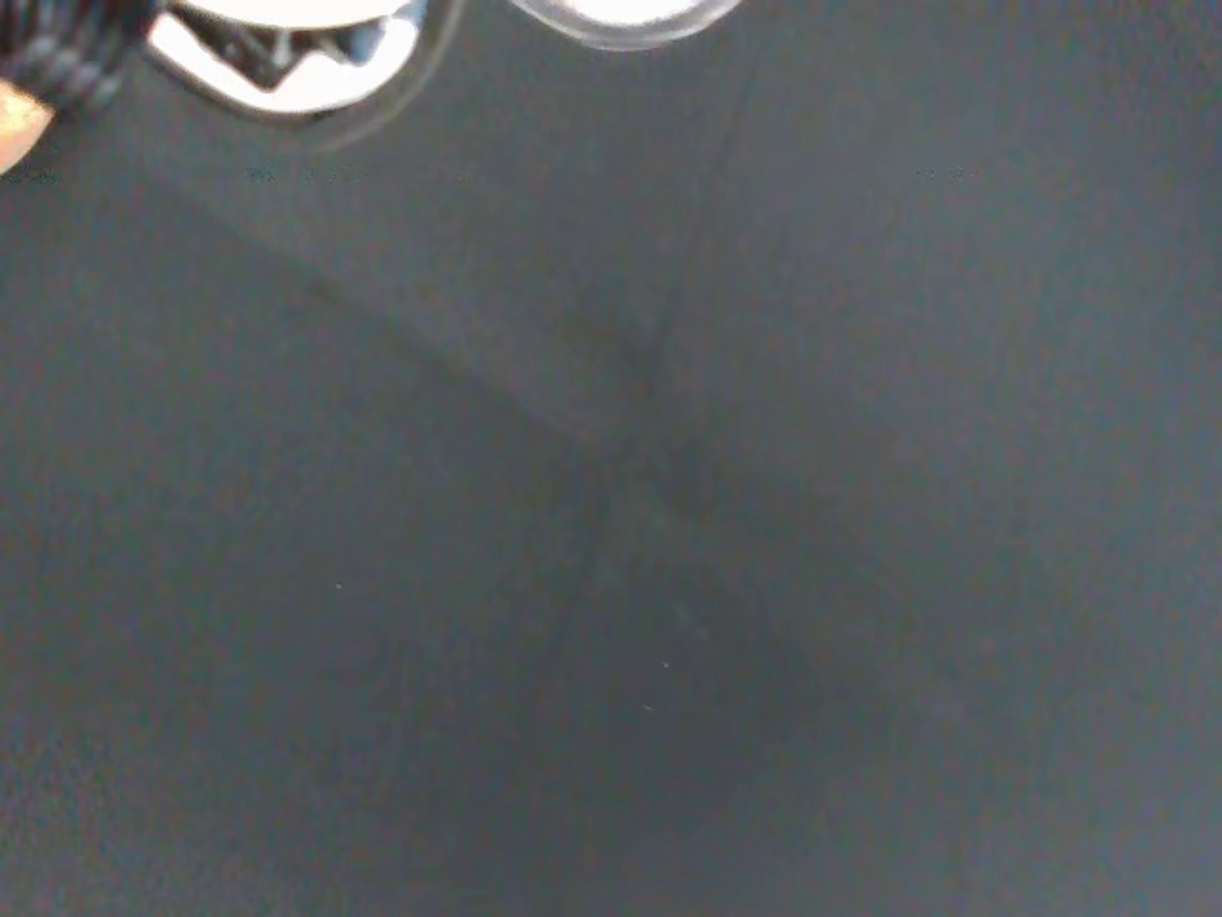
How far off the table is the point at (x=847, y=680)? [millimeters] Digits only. 0
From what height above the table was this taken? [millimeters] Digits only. 317
